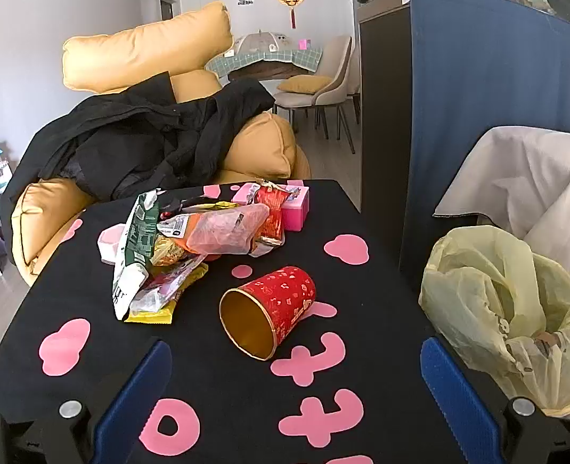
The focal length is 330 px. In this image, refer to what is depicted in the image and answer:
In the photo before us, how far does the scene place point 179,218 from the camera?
0.367 metres

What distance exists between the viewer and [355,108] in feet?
9.896

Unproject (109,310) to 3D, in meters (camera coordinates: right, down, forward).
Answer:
(-0.220, 0.094, 0.358)

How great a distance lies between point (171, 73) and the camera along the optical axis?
40.36 inches

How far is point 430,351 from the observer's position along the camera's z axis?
10.2cm

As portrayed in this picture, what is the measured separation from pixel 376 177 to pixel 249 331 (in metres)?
0.683

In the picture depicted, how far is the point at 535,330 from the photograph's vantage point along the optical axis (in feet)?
1.058

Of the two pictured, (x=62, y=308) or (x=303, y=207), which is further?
(x=303, y=207)

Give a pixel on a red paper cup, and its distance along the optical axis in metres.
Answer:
(269, 311), 0.275 metres

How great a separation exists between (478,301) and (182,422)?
1.087 feet

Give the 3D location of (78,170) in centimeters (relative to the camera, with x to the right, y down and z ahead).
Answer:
(-49.2, -15.3, 66.2)

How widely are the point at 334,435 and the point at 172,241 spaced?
0.847 ft

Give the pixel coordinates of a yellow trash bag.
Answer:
(506,319)

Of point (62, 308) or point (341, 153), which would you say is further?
point (341, 153)

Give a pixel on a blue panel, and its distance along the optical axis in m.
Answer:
(511,73), 0.472 m

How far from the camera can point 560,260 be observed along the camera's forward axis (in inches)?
14.12

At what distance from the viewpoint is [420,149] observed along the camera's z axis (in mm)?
570

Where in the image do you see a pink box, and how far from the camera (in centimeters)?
(295, 204), 48.6 centimeters

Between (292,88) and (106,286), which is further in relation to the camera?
(292,88)

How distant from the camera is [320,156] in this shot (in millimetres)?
2492

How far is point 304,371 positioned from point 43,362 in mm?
299
